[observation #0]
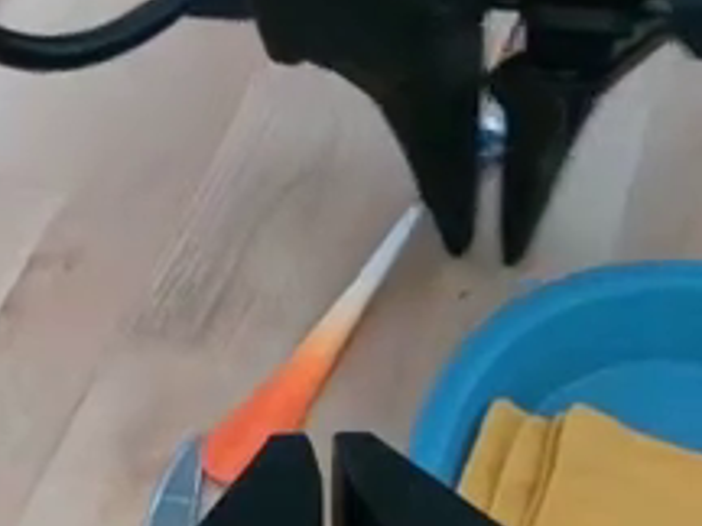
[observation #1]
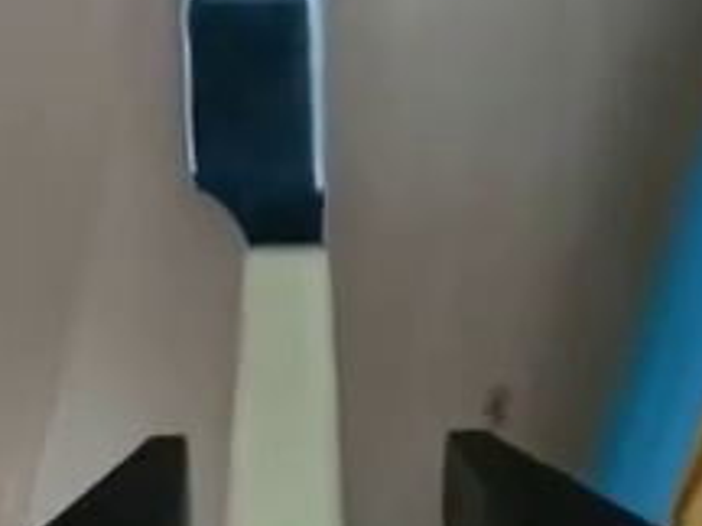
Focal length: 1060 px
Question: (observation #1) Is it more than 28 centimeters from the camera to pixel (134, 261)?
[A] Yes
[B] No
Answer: [B]

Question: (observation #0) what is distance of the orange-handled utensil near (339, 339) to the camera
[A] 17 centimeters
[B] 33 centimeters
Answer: [B]

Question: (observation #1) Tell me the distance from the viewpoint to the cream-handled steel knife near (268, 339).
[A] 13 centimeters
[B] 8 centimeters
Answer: [A]

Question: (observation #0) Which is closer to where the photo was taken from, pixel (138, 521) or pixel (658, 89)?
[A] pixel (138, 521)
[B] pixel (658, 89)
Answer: [A]

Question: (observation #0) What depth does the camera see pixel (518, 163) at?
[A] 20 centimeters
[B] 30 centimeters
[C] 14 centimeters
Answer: [B]

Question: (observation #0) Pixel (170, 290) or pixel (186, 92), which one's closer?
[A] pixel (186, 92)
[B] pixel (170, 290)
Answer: [B]

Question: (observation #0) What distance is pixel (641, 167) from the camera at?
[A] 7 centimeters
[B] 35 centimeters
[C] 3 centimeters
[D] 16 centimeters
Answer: [B]

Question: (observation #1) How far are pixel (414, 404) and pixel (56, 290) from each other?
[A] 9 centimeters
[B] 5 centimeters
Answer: [B]

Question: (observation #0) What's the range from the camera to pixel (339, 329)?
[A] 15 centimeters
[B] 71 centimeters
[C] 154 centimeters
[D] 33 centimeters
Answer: [D]

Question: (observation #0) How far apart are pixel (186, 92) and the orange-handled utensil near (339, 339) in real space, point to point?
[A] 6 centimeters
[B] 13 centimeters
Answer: [B]

